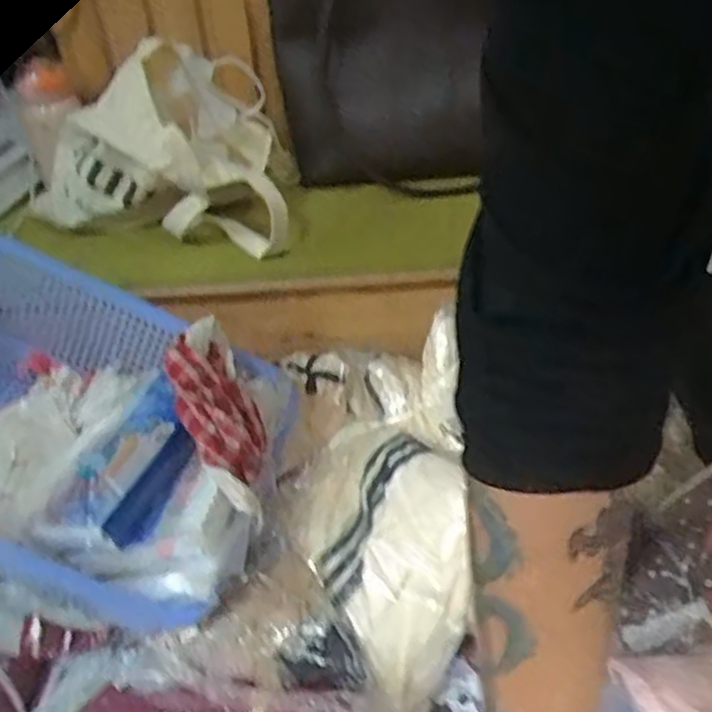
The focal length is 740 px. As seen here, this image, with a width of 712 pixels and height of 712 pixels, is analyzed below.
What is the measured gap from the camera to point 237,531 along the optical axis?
60.2 cm

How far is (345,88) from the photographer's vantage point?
76.7 cm

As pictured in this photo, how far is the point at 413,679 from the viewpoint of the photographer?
0.604m

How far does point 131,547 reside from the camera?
22.57 inches

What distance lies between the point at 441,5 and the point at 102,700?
0.737 meters

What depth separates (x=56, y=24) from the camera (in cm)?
76.0

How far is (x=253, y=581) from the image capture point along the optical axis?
23.34 inches

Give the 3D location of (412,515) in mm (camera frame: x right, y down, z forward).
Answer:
(47, 134, 620)

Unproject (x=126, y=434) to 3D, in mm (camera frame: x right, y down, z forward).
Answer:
(-201, 69, 645)

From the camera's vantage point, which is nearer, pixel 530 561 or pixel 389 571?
pixel 530 561

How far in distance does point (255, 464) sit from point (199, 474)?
0.162ft

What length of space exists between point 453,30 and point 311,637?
634mm

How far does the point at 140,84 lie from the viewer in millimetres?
660

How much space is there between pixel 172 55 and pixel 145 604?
0.510 m

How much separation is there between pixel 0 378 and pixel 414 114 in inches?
19.55

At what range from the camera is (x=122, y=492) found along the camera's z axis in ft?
1.931

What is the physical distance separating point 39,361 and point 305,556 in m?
0.321

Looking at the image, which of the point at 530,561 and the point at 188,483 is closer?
the point at 530,561

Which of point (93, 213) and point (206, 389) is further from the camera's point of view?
point (93, 213)

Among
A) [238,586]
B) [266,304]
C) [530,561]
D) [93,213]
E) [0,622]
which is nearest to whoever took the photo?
[530,561]

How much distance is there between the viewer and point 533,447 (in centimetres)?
34.5

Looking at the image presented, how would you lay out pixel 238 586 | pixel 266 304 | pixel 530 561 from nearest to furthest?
pixel 530 561 < pixel 238 586 < pixel 266 304

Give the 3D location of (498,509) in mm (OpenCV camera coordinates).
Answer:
(67, 72, 346)
